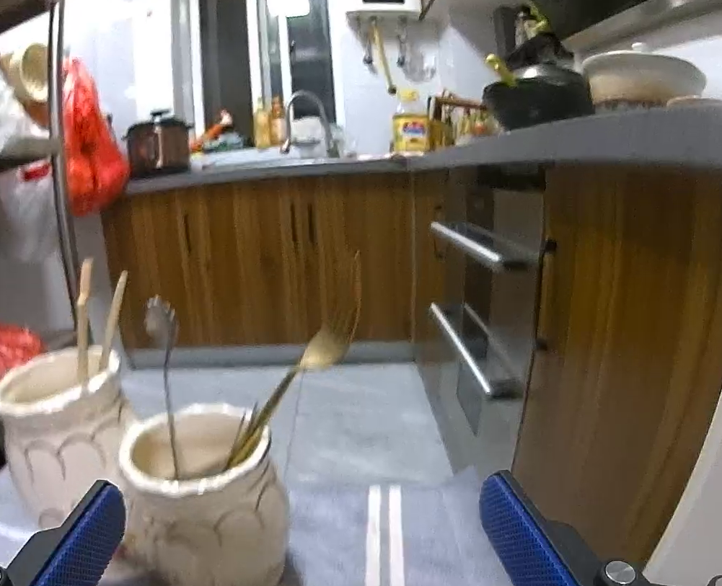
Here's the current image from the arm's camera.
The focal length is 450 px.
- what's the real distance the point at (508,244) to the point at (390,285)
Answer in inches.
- Somewhere around 38.7 inches.
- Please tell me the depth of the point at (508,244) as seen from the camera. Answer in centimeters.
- Depth: 69.2 centimeters.
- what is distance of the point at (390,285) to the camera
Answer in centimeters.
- 166.7 centimeters.
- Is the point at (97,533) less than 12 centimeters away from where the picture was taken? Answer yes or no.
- yes
